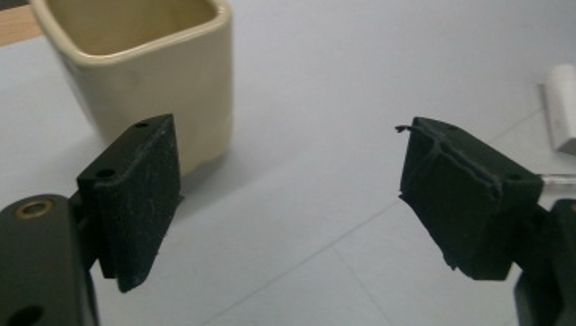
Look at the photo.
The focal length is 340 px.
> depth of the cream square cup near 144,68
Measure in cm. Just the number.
14.9
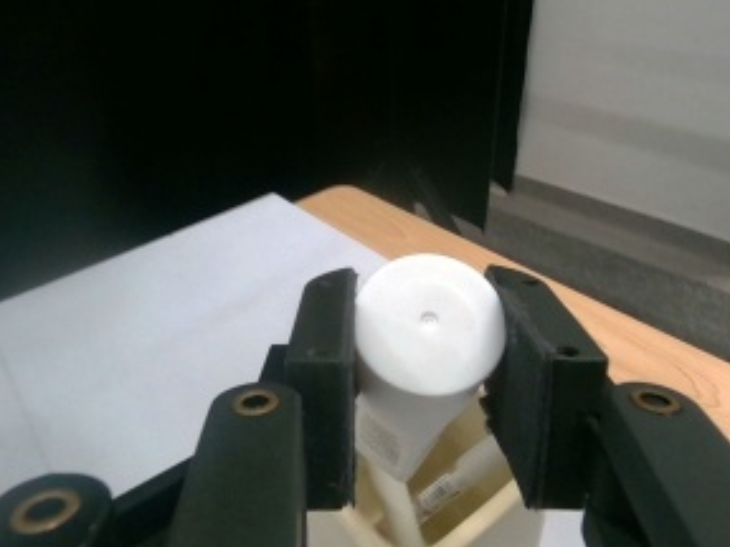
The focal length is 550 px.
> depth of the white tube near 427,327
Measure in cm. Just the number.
9.3
